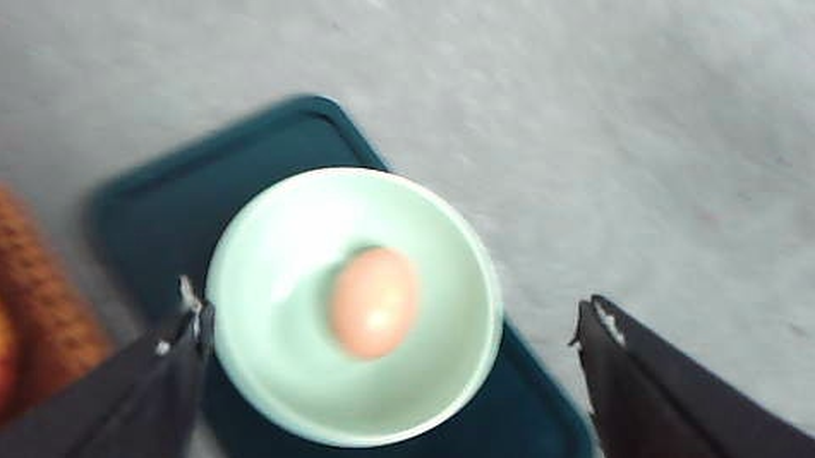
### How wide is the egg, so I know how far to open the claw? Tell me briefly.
0.047 meters or so.

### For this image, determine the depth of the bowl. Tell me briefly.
Roughly 0.410 meters from the viewpoint.

